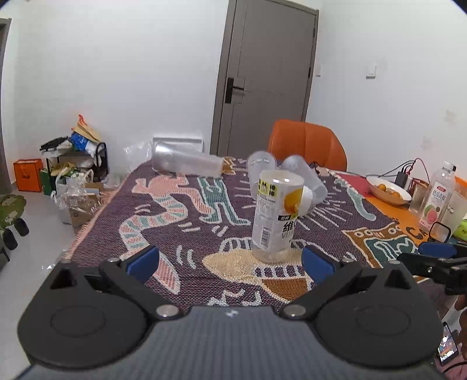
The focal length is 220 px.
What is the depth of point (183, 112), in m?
1.772
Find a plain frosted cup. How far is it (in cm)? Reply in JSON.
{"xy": [169, 157], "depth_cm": 54.5}
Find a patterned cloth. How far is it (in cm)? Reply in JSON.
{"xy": [198, 221], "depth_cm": 38.8}
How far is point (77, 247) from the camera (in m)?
0.270
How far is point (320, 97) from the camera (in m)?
1.656
